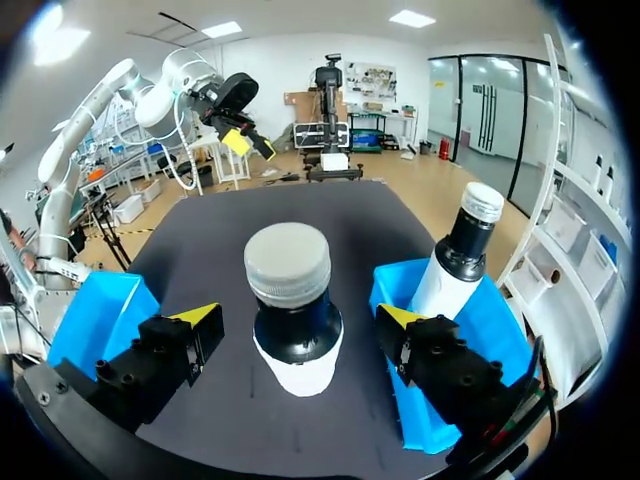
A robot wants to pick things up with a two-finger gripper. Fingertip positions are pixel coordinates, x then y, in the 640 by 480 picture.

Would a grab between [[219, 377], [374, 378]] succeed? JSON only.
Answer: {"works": false, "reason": "misses"}

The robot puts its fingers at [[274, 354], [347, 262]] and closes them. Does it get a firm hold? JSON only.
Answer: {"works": true}

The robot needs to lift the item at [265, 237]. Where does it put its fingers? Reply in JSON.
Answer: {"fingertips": [[235, 306], [350, 289]]}

